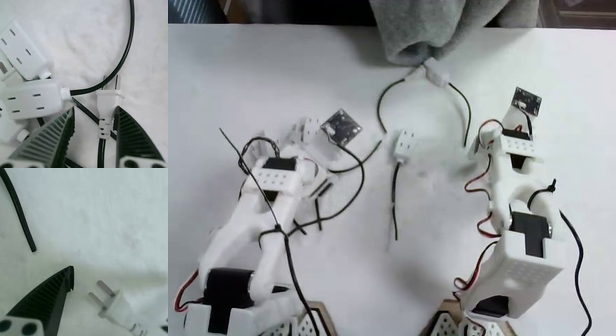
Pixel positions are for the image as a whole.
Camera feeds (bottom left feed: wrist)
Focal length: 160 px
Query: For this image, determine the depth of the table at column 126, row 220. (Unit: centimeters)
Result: Approx. 12 centimeters
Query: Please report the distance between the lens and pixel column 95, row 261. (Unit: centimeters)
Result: Approx. 13 centimeters
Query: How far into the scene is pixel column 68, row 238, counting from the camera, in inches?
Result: Approx. 5 inches
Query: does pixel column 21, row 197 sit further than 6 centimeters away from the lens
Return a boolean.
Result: True
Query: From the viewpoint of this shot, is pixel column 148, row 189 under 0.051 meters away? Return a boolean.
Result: False
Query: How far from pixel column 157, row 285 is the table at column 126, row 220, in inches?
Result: Approx. 2 inches
